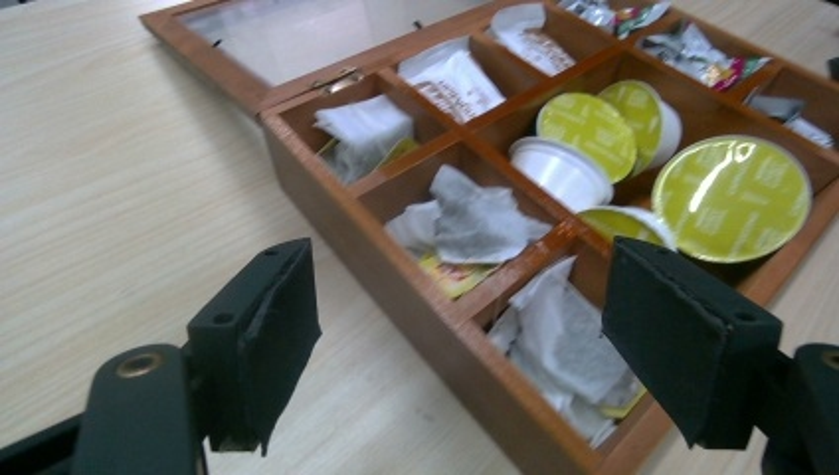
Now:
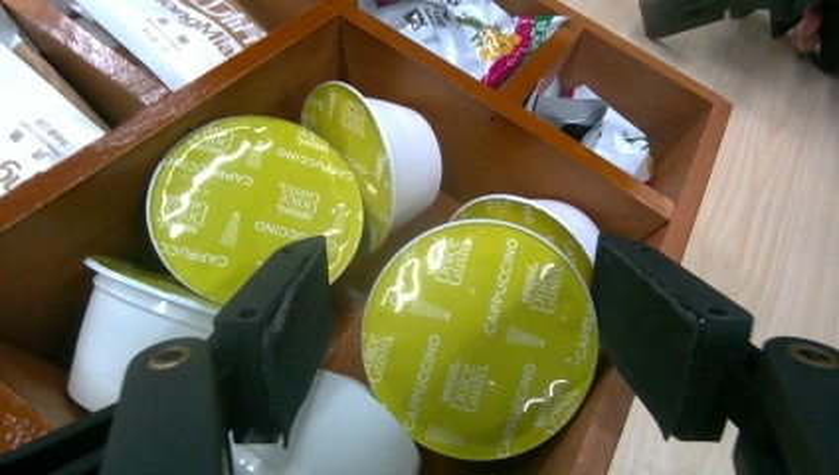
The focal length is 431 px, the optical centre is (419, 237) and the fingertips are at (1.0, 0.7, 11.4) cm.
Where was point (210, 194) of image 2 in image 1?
[565, 125]
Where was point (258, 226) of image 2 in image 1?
[587, 143]
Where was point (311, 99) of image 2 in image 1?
[604, 92]
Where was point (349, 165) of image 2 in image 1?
[629, 125]
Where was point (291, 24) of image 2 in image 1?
[599, 53]
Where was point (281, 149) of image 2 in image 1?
[596, 111]
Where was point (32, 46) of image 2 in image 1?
[473, 56]
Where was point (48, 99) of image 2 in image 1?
[481, 79]
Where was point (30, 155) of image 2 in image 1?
[475, 102]
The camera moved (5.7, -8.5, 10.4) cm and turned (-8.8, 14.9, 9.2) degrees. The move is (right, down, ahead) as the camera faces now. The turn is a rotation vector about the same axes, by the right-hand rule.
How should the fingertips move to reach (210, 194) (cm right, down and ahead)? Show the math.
In image 1: (565, 125)
Lens distortion: small
Without the rotation = (565, 125) rotated by (8.8, -14.9, -9.2) degrees = (428, 44)
Shift in x = 428 − 210 = 218 px
Pixels from centre = 428 − 419 = 9 px
Depth = (focal length × move right − pixels from centre × move ahead) / shift = (431 × 5.7 − 9 × 10.4) / 218 = (2456.7 − 93.6) / 218 = 2363.1 / 218 = 10.8 cm
Right of the camera = (x − centre x) × depth / focal length = (210 − 419) × 10.8 / 431 = -5.2 cm
Down from the camera = (y − centre y) × depth / focal length = (194 − 237) × 10.8 / 431 = -1.1 cm
Offset = (right, down, depth) − fingertips = (-5.2, -1.1, 10.8) − (1.0, 0.7, 11.4) = (-6.2, -1.8, -0.6) cm
Between the fingers? no
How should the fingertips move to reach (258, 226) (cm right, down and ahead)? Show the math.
In image 1: (587, 143)
Lens distortion: small
Without the rotation = (587, 143) rotated by (8.8, -14.9, -9.2) degrees = (451, 62)
Shift in x = 451 − 258 = 193 px
Pixels from centre = 451 − 419 = 32 px
Depth = (focal length × move right − pixels from centre × move ahead) / shift = (431 × 5.7 − 32 × 10.4) / 193 = (2456.7 − 332.8) / 193 = 2123.9 / 193 = 11.0 cm
Right of the camera = (x − centre x) × depth / focal length = (258 − 419) × 11.0 / 431 = -4.1 cm
Down from the camera = (y − centre y) × depth / focal length = (226 − 237) × 11.0 / 431 = -0.3 cm
Offset = (right, down, depth) − fingertips = (-4.1, -0.3, 11.0) − (1.0, 0.7, 11.4) = (-5.1, -1.0, -0.4) cm
Between the fingers? no
